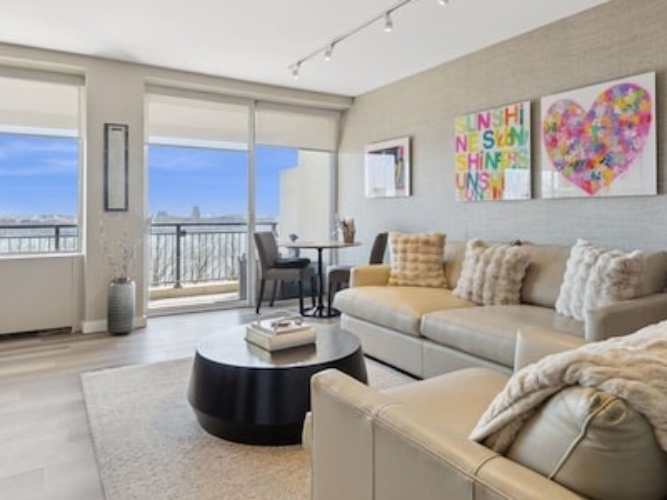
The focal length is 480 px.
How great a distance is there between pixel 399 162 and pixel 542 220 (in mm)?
1817

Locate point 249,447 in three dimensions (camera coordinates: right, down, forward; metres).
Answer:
(-0.41, 0.95, 2.39)

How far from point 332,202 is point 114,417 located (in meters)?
4.19

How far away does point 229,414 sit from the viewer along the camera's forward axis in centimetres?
237

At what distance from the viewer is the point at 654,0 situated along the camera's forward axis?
118 inches

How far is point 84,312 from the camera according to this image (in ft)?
14.8

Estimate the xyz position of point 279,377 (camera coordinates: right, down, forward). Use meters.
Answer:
(-0.26, 0.60, 2.33)

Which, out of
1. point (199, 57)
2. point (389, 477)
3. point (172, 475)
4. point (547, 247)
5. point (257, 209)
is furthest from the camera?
point (257, 209)

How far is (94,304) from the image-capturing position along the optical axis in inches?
178

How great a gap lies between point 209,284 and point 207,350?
13.4 feet

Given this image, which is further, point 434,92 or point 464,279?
point 434,92

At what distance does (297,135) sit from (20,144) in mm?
3001

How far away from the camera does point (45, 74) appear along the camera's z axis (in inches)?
172

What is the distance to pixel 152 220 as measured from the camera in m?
5.36

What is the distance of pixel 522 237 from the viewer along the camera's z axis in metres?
3.98

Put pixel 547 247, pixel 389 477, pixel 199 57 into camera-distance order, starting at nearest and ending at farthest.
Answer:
1. pixel 389 477
2. pixel 547 247
3. pixel 199 57

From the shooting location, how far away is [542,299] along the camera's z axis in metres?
3.35

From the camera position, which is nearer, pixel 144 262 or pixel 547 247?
pixel 547 247

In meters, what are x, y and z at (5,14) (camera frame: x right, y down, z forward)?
(-2.41, -1.74, 3.34)

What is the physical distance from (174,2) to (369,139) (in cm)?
297

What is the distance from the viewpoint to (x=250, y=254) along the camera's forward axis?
224 inches

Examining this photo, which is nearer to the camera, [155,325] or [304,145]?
[155,325]

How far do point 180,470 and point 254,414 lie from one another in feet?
1.28
